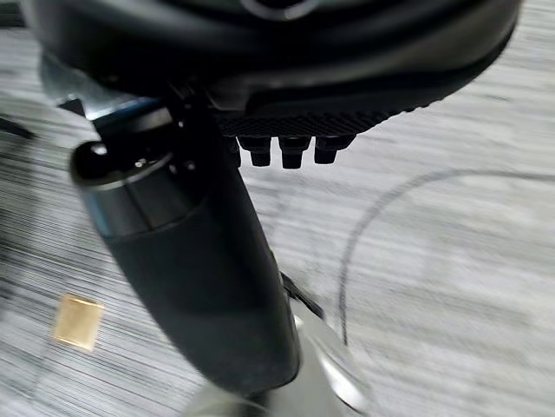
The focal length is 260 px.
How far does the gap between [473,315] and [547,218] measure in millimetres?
270

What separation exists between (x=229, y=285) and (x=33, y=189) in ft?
3.34

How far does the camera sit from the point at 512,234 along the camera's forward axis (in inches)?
22.45

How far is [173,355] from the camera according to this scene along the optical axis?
637 mm

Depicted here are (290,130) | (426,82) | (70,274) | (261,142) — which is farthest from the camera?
(70,274)

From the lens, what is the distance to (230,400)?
98 mm

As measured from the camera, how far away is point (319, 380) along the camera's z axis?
152mm

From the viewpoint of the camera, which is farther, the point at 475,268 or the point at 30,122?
the point at 30,122

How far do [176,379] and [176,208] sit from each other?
28.39 inches

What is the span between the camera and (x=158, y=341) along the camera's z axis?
0.65 m

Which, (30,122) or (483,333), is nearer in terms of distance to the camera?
(483,333)

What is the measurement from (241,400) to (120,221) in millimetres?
82

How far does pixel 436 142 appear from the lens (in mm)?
630

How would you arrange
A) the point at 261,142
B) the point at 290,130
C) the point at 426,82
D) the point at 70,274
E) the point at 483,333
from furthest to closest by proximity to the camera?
the point at 70,274 → the point at 483,333 → the point at 261,142 → the point at 290,130 → the point at 426,82

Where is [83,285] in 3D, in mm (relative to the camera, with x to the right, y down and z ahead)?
(-516, 185, 699)

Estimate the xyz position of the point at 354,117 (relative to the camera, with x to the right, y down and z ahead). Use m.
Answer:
(0.021, -0.026, 0.070)

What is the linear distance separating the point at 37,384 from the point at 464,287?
3.473 ft

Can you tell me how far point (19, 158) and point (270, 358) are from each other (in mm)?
1111

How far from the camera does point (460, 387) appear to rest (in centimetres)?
53.1

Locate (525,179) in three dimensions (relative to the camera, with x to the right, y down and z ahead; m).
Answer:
(0.560, -0.082, 0.587)

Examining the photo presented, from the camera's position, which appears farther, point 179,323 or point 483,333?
point 483,333

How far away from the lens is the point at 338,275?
60.1 centimetres

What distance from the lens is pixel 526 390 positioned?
1.679 ft
